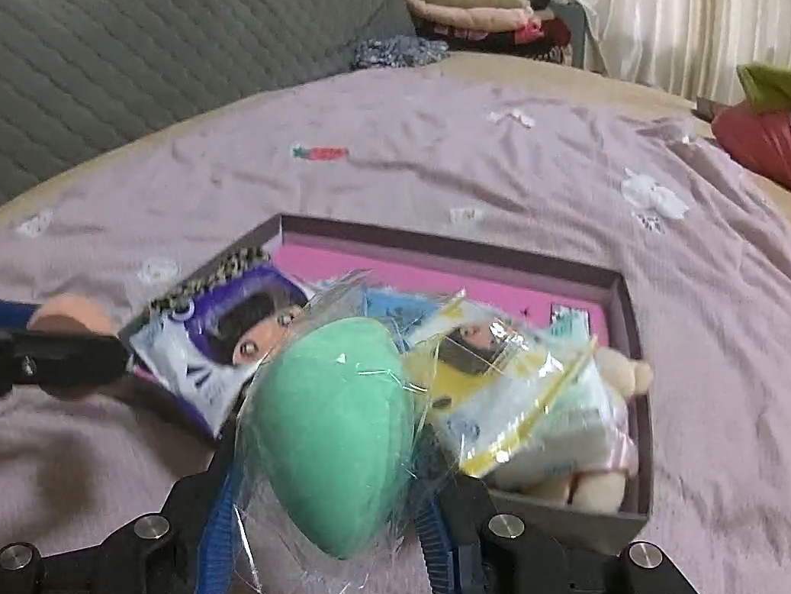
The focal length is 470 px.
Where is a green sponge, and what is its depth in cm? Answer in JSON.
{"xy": [326, 423], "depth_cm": 10.0}
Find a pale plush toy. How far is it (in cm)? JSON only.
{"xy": [593, 492], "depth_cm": 16.7}
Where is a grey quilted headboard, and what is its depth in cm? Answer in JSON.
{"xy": [56, 23], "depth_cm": 54.5}
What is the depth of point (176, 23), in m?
0.75
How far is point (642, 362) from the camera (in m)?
0.22
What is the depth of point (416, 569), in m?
0.18
